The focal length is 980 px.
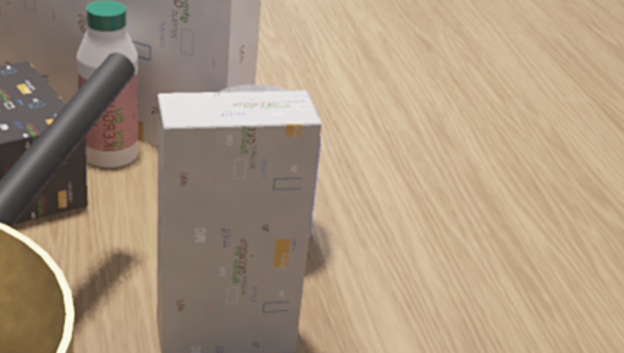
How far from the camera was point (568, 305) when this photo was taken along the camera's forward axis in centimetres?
70.1

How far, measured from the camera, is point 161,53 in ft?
2.58

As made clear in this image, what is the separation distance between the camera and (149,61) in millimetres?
796

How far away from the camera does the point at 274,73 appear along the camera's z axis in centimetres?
97.3

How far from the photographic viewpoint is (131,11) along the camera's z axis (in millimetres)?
781

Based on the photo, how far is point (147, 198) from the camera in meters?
0.77

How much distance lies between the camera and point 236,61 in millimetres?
778

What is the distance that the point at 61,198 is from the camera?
73.1 centimetres

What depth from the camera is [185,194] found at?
547mm
